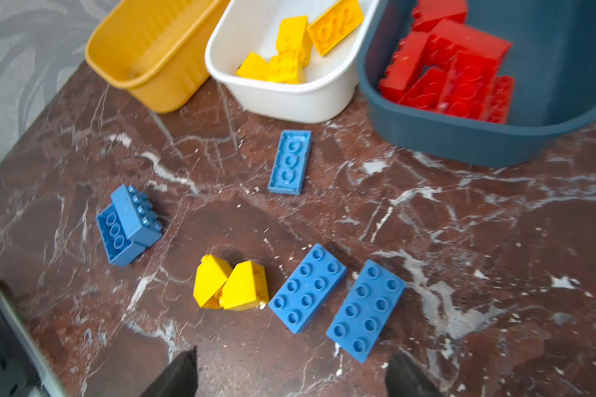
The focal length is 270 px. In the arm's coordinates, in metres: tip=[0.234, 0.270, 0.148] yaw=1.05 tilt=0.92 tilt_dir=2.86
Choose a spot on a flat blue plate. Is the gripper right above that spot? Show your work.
Flat blue plate: at (290, 162)
Spot straight below the gripper: (337, 349)
Gap right in the picture ≈ -0.034 m
Gap up in the picture ≈ 0.163 m
Picture right, in the arm's axes = (cos(yaw), sin(yaw)) = (cos(1.05), sin(1.05)) = (0.498, 0.867)
Picture up, in the arm's axes = (-sin(yaw), cos(yaw)) = (-0.867, 0.498)
Move = gap right × picture right + gap up × picture up = -0.034 × (0.498, 0.867) + 0.163 × (-0.867, 0.498) = (-0.158, 0.052) m
Goal = tip + move = (0.234, 0.270) + (-0.158, 0.052) = (0.076, 0.322) m
Distance to move = √((-0.158)² + 0.052²) = 0.166 m
Lined up (within 0.02 m)? 0.166 ≥ 0.02, so no
